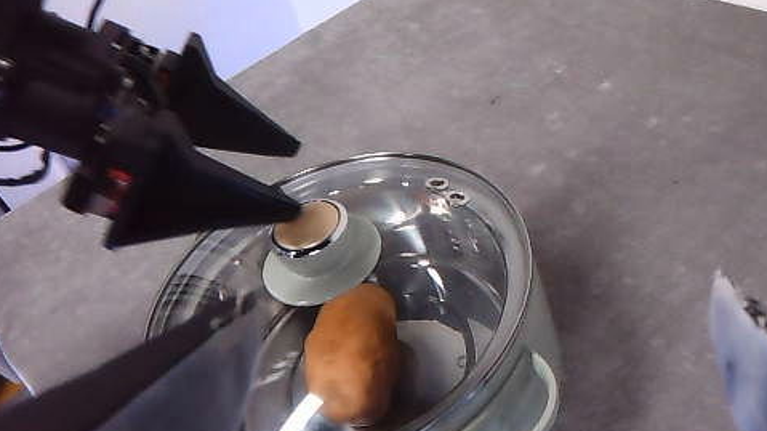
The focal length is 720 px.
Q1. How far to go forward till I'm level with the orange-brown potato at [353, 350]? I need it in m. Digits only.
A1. 0.260

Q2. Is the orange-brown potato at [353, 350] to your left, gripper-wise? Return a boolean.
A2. true

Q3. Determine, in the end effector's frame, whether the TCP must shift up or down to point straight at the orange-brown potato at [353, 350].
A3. down

